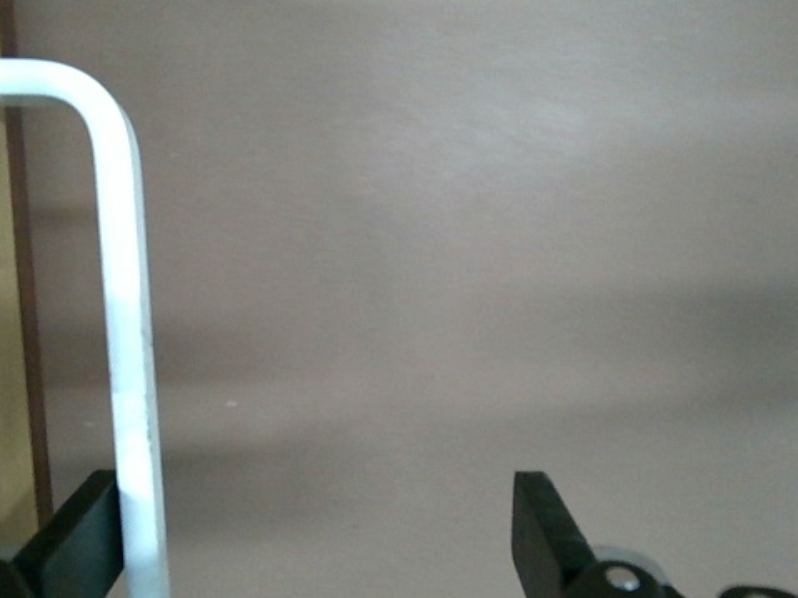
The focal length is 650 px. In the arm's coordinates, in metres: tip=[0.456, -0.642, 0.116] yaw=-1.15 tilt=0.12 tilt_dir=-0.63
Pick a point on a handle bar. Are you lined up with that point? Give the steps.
Handle bar: at (129, 350)
Going straight down, the gripper lands at: (313, 407)
Offset right in the picture ~ -0.040 m
Offset up in the picture ~ 0.048 m
Picture right, in the arm's axes = (cos(yaw), sin(yaw)) = (cos(-1.15), sin(-1.15)) = (0.408, -0.913)
Picture up, in the arm's axes = (-sin(yaw), cos(yaw)) = (0.913, 0.408)
Move = offset right * picture right + offset up * picture up = -0.040 * (0.408, -0.913) + 0.048 * (0.913, 0.408) = (0.028, 0.056) m
New position = tip + move = (0.456, -0.642) + (0.028, 0.056) = (0.484, -0.586) m
Distance to move = sqrt(0.028**2 + 0.056**2) = 0.063 m
Lined up (within 0.02 m)? 0.063 >= 0.02, so no
